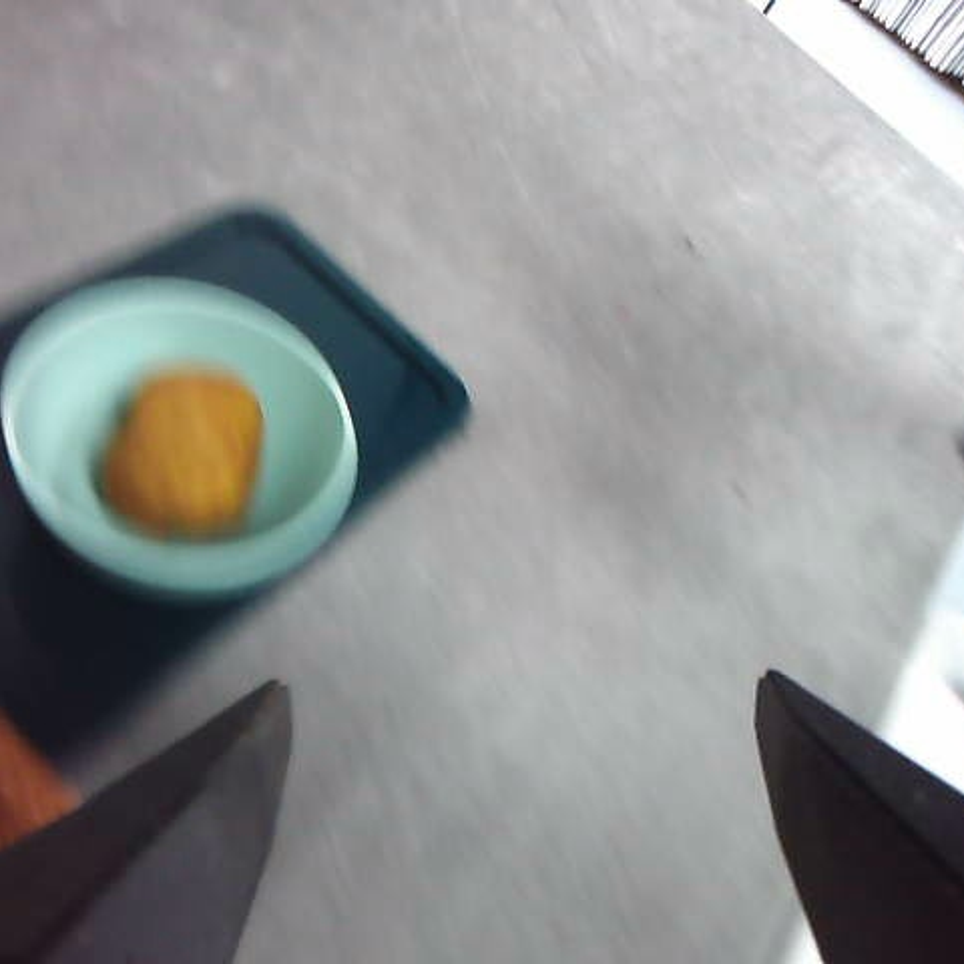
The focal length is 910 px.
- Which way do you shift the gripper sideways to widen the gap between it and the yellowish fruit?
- right
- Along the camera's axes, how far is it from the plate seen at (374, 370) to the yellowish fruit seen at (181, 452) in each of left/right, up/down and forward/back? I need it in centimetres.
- 5.3cm left, 4.6cm down and 11.6cm back
